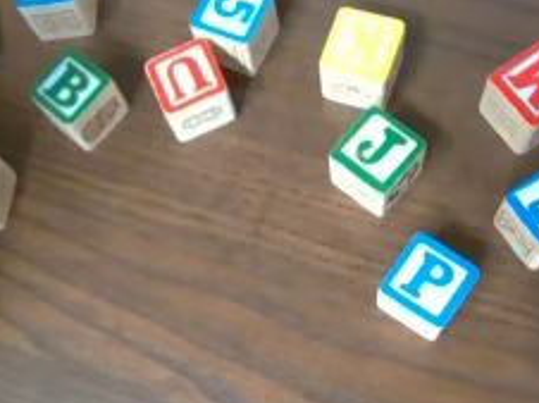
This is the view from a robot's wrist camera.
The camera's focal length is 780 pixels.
Query: Should the camera swing right or left to carry the yellow-faced cube at <361, 58> away from the centre of the view?
A. left
B. right
Result: A
Query: Starting from the centre of the picture, which direction leads toward the yellow-faced cube at <361, 58>, right or left?
A. left
B. right
Result: B
